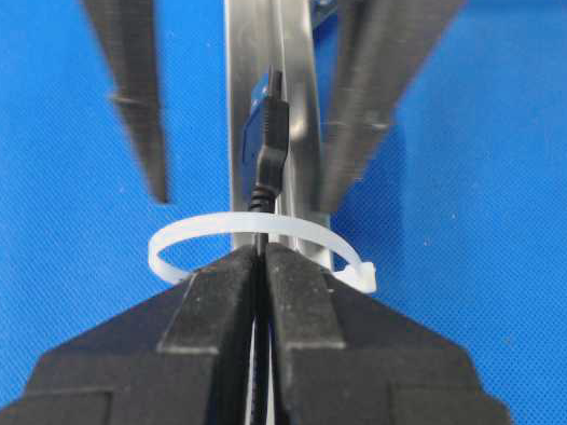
Operator: Distance of the point at <508, 372> from the lens?
Robot: 0.217 m
Operator: Check: the point at <183, 310> nearer than 0.05 m to camera? Yes or no?
Robot: no
Operator: Camera distance of the point at <432, 275>?
Robot: 0.231 m
Operator: Is the point at <303, 406> nearer the camera than the point at <458, 301> is? Yes or no?
Robot: yes
Operator: Compute the depth of the point at <166, 326> in camera coordinates.
Robot: 0.100 m
Operator: How far is the point at <166, 326> located from the point at <432, 275>?
Robot: 0.147 m
